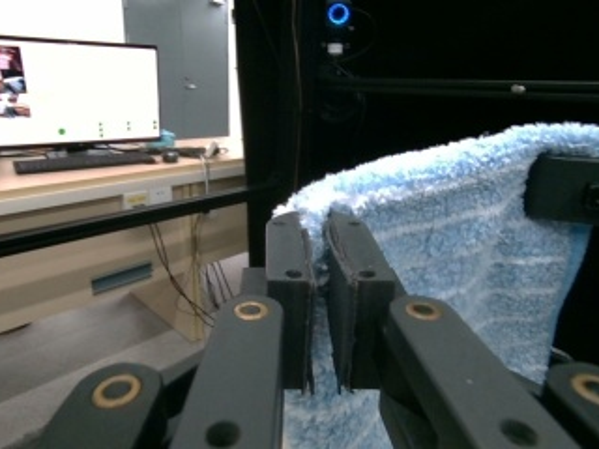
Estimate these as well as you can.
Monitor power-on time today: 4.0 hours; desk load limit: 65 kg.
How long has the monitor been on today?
The monitor has been on for 4.0 hours today.
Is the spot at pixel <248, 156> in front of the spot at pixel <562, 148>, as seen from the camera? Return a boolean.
false
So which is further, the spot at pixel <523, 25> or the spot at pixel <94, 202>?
spot at pixel <94, 202>
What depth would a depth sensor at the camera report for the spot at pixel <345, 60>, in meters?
1.257
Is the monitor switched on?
Yes, the monitor's screen is lit.
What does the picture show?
A dark robot gripper is at a fluffy light blue cloth in front of a black backdrop, with a desk and a monitor to the left.
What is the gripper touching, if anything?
It appears to be gripping the edge of a fluffy light blue cloth.
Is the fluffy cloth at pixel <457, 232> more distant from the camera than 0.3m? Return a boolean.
false
